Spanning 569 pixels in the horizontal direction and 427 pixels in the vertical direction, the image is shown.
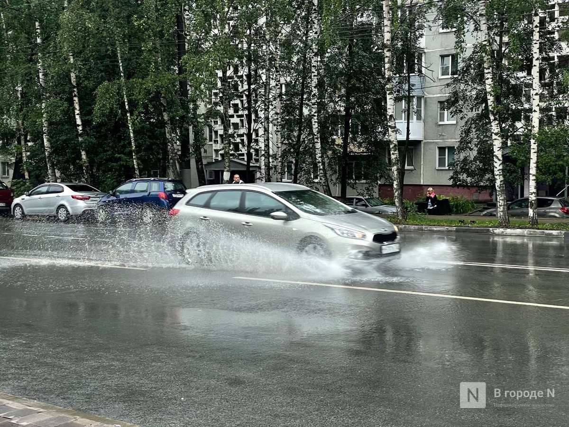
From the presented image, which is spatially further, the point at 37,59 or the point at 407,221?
the point at 37,59

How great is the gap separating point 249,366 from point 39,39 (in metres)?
32.5

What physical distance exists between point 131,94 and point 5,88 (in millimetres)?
8414

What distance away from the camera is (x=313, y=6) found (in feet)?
94.8

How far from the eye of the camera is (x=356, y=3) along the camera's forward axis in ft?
89.6

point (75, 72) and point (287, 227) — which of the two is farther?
point (75, 72)

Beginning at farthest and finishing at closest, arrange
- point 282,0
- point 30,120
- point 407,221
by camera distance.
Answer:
point 30,120 → point 282,0 → point 407,221

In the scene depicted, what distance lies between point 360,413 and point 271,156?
2606 centimetres

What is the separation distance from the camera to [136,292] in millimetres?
9266

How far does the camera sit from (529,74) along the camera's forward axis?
109ft

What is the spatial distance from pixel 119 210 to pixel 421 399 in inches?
817

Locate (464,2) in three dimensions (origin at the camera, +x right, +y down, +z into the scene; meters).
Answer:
(6.01, -7.04, 21.55)

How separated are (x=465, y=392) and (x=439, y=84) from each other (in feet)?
139

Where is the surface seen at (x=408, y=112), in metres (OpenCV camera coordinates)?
(7.22, -5.92, 37.81)

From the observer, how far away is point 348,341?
6.34 metres

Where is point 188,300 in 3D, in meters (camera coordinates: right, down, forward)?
(-1.29, 1.15, 8.62)

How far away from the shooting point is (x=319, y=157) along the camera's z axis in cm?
2791

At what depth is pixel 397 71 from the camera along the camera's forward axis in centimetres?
3462

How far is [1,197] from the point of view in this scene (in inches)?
1184

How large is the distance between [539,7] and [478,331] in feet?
53.0

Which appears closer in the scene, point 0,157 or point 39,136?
point 39,136

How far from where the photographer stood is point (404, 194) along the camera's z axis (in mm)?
47156

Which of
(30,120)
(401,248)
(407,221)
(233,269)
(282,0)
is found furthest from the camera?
(30,120)
